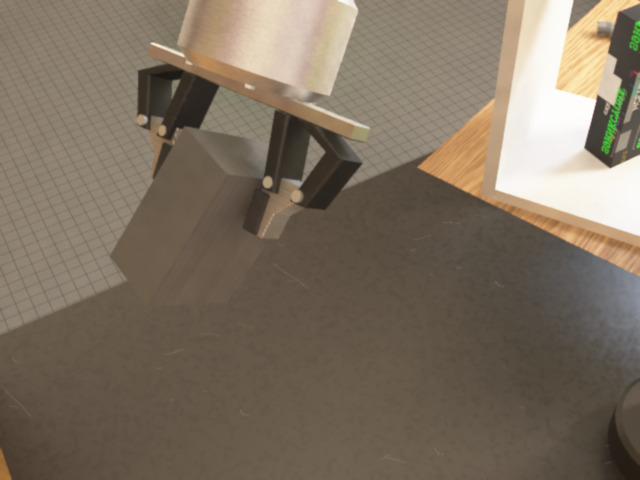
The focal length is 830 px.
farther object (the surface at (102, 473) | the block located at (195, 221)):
the surface at (102, 473)
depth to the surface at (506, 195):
0.826 m
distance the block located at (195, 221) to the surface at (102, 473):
0.397 m
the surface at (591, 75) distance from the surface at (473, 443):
0.522 m
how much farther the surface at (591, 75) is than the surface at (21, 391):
0.279 m
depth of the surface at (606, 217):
0.795 m
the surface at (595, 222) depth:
0.793 m
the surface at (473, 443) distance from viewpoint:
0.649 m
